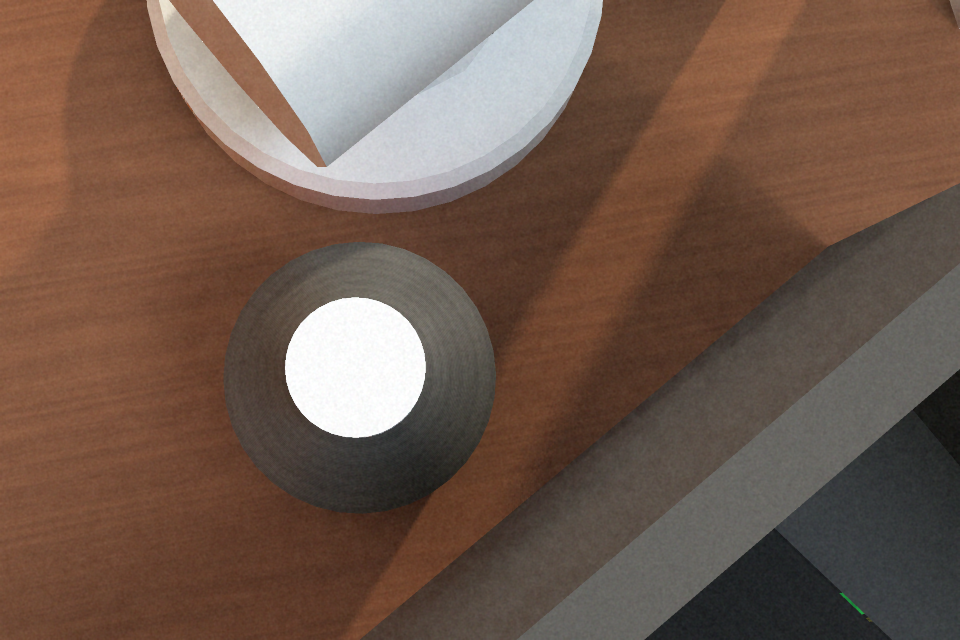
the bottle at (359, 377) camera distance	33.8 cm
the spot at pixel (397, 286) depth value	36.8 cm
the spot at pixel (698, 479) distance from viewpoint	26.4 cm
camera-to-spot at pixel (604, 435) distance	47.5 cm
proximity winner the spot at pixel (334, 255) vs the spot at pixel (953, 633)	the spot at pixel (334, 255)
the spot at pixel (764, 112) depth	49.0 cm
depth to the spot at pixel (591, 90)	48.8 cm
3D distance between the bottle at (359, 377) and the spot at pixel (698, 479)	9.8 cm
